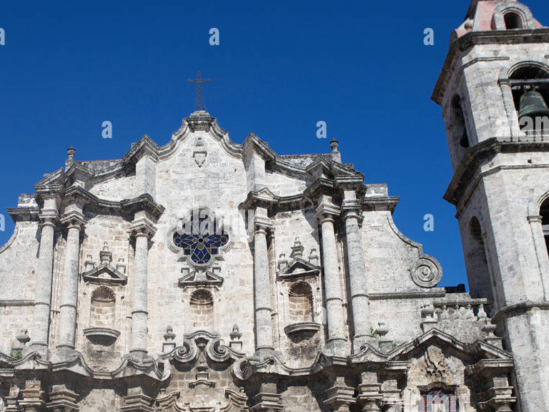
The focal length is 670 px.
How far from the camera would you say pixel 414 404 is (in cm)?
1764

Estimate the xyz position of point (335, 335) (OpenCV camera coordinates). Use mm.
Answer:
(1647, 3500, 18270)

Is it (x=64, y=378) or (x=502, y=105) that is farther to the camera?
(x=502, y=105)

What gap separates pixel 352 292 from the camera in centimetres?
1893

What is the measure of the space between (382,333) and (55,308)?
9240 mm

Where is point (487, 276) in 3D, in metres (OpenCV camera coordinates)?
(6.45, 2.17, 21.05)

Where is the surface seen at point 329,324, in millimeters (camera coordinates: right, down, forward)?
(1499, 3267, 18605)

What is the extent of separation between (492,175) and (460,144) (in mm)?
3629

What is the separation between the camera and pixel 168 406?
17.8 m

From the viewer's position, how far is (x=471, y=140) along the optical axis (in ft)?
70.2

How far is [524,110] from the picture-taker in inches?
816

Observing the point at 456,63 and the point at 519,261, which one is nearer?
the point at 519,261

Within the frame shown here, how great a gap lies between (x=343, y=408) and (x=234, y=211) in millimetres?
7155

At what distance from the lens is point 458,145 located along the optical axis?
23455mm

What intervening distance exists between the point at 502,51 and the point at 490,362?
1003 centimetres

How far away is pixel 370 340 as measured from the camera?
59.3 feet

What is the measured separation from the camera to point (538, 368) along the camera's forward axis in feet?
56.0

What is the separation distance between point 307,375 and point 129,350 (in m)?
5.13

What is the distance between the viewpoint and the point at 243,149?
22243 mm

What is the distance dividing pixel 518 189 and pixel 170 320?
10.5 meters

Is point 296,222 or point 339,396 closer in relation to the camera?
point 339,396
